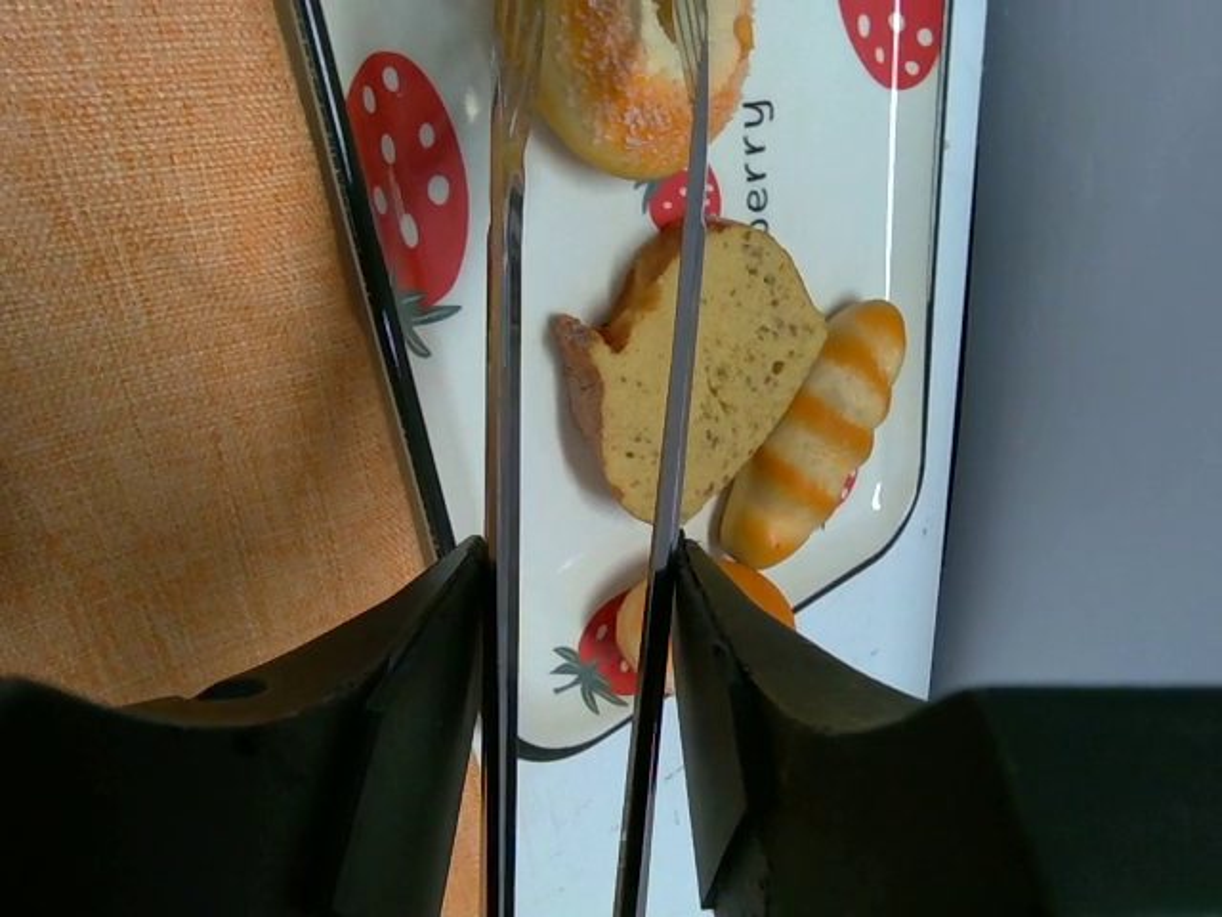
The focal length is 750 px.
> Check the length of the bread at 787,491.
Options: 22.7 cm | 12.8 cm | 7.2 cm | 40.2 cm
12.8 cm
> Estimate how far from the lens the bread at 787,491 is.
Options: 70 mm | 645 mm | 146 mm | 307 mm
307 mm
